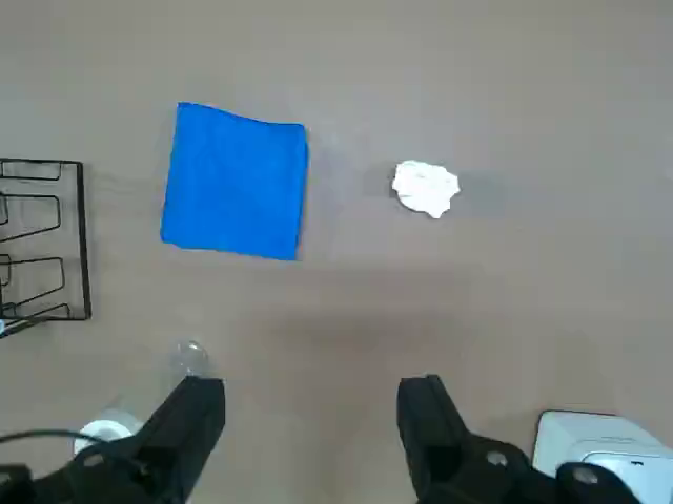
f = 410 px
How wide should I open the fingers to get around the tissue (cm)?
8.4 cm.
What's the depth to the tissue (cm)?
54.7 cm.
